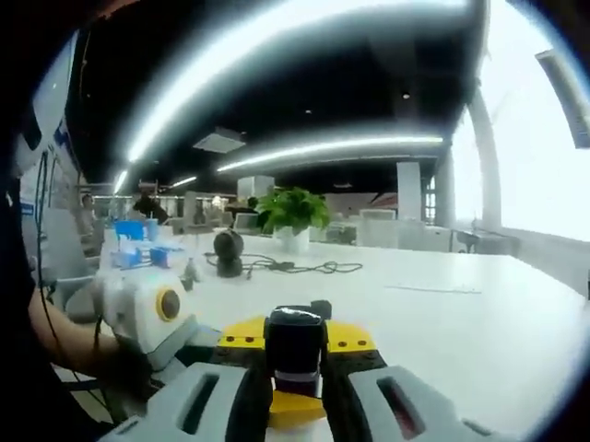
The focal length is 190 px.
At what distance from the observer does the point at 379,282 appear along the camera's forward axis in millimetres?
509

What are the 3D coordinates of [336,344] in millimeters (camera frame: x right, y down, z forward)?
(15, 55, 78)

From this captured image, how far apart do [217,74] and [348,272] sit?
2558 mm

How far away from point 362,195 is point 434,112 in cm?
273.9

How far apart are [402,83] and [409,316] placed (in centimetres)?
268.3

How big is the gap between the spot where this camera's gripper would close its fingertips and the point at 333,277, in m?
0.453

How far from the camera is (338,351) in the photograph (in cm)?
7.3

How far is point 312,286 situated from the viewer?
49.5 cm

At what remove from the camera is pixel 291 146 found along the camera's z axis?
12.898 ft

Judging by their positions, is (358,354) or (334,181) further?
(334,181)

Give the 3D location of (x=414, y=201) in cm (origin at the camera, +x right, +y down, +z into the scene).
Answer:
(259.0, -61.5, 404.4)

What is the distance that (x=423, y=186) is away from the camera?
4.122 m

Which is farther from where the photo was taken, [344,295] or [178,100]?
[178,100]

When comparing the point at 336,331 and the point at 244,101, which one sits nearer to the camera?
the point at 336,331

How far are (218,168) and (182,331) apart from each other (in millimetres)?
5207

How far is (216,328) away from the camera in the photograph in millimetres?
272

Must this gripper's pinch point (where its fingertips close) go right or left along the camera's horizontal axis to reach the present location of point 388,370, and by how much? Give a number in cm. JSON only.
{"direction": "right", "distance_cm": 2.1}

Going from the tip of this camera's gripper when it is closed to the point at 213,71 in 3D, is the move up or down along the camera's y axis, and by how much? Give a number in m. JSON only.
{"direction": "up", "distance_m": 1.921}

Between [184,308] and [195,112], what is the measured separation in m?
3.363

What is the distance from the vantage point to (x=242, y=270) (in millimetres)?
609

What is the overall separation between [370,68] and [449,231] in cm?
224.3

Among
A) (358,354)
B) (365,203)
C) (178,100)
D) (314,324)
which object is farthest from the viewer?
(365,203)

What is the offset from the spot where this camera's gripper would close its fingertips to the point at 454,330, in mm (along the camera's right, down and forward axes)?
(245, 121, 97)

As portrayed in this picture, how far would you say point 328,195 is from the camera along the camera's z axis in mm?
4855

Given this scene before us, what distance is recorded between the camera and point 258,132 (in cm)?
331.7

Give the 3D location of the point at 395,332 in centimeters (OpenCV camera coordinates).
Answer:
(14.9, 17.3, 26.1)

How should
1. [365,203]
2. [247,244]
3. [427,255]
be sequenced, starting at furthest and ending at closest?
[365,203] → [247,244] → [427,255]
